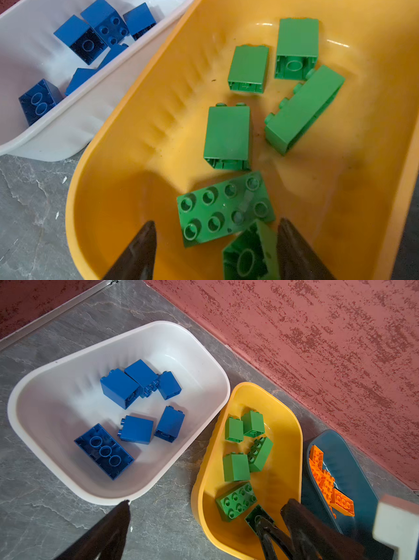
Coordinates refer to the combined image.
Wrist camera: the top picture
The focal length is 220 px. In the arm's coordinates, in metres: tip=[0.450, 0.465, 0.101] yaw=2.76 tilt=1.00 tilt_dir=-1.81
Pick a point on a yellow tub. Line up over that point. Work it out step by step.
Yellow tub: at (379, 19)
Spot straight below the gripper: (230, 237)
Offset right in the picture ≈ 0.123 m
Offset up in the picture ≈ 0.132 m
Picture right, in the arm's axes = (cos(yaw), sin(yaw)) = (cos(2.76), sin(2.76)) = (-0.928, 0.372)
Picture up, in the arm's axes = (-sin(yaw), cos(yaw)) = (-0.372, -0.928)
Move = offset right · picture right + offset up · picture up = 0.123 · (-0.928, 0.372) + 0.132 · (-0.372, -0.928) = (-0.163, -0.077) m
New position = tip + move = (0.450, 0.465) + (-0.163, -0.077) = (0.287, 0.388) m
Distance to move = √((-0.163)² + (-0.077)²) = 0.180 m
Lined up before the move (within 0.02 m)? 0.180 ≥ 0.02, so no
